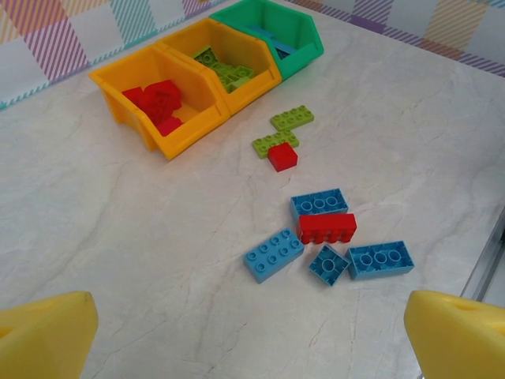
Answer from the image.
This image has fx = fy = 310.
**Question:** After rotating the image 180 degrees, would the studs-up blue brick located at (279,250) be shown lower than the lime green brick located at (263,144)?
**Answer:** no

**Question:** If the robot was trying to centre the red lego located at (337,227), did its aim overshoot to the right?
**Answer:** no

